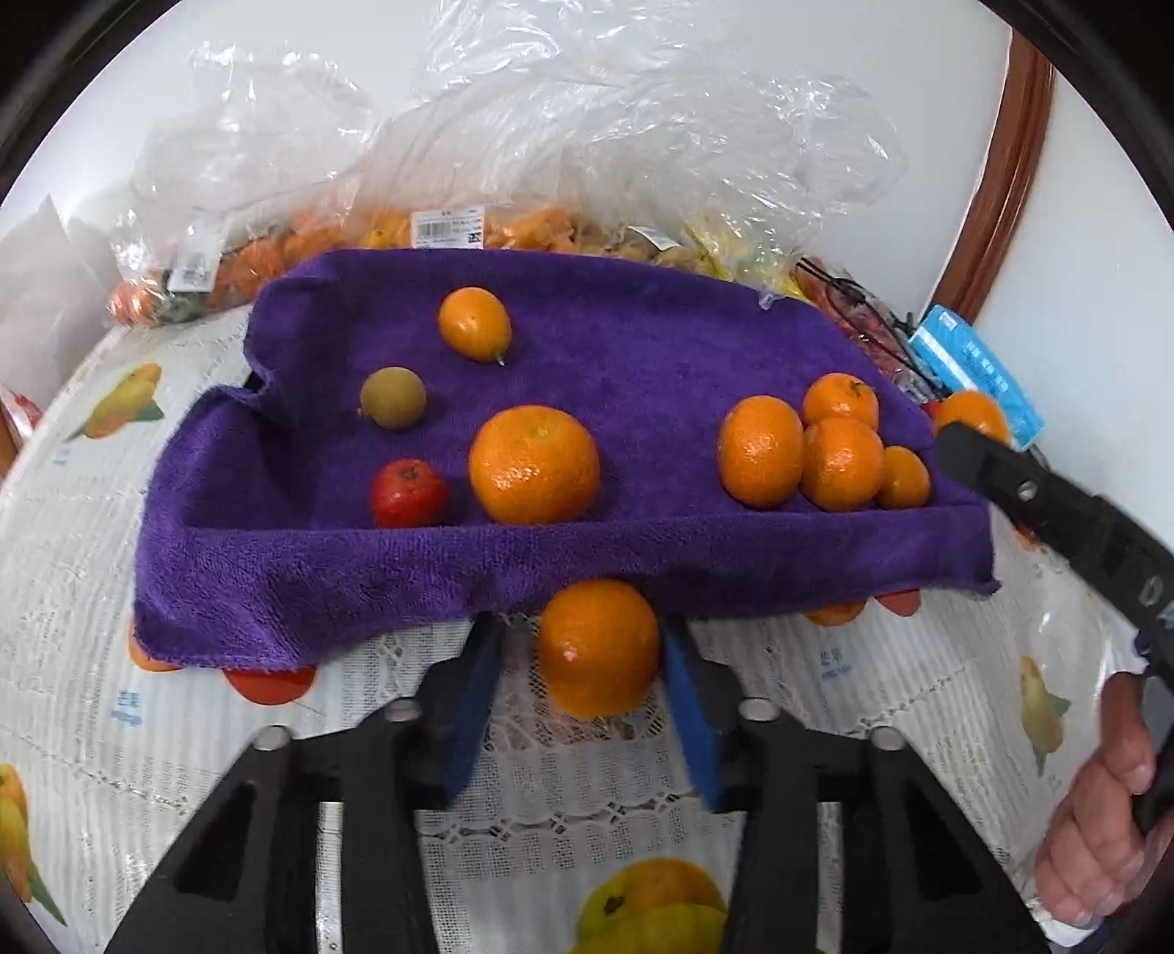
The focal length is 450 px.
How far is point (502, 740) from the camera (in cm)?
10.8
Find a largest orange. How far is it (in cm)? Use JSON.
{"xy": [532, 459], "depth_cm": 12.9}
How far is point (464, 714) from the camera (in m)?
0.081
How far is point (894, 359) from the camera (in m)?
0.293
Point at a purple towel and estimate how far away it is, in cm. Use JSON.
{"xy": [263, 564], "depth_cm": 8.7}
